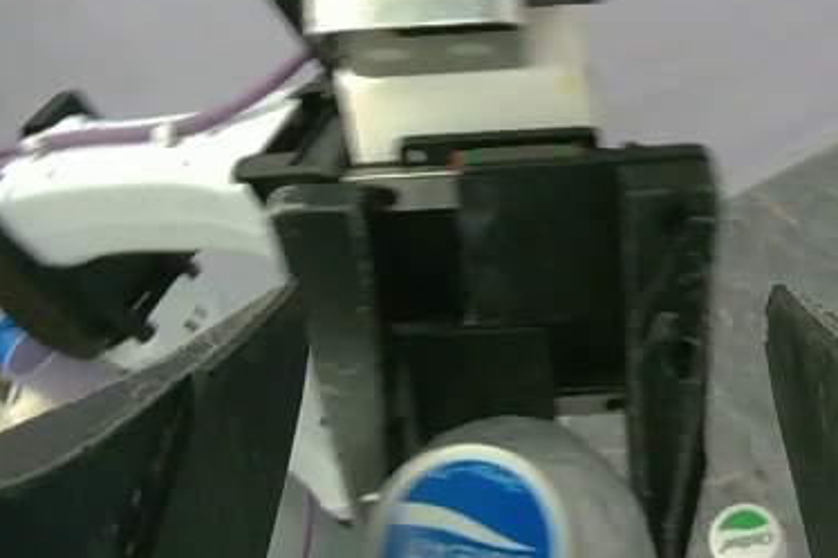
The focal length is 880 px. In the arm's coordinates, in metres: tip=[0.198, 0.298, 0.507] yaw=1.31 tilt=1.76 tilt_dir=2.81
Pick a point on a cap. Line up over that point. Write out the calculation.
Cap: pixel (745, 536)
Going straight down, the gripper lands at: (668, 538)
Offset right in the image ≈ -0.007 m (as if seen from straight overhead; perspective puts the point's pixel right of the landing spot)
Offset up in the image ≈ 0.102 m
Image right, in the arm's axes = (cos(yaw), sin(yaw)) = (cos(1.31), sin(1.31)) = (0.258, 0.966)
Image up, in the arm's axes = (-sin(yaw), cos(yaw)) = (-0.966, 0.258)
Move = offset right × image right + offset up × image up = -0.007 × (0.258, 0.966) + 0.102 × (-0.966, 0.258) = (-0.100, 0.020) m
Goal = tip + move = (0.198, 0.298) + (-0.100, 0.020) = (0.098, 0.318) m
Length of the move = √((-0.100)² + 0.020²) = 0.102 m
Lined up before the move (within 0.02 m)? 0.102 ≥ 0.02, so no
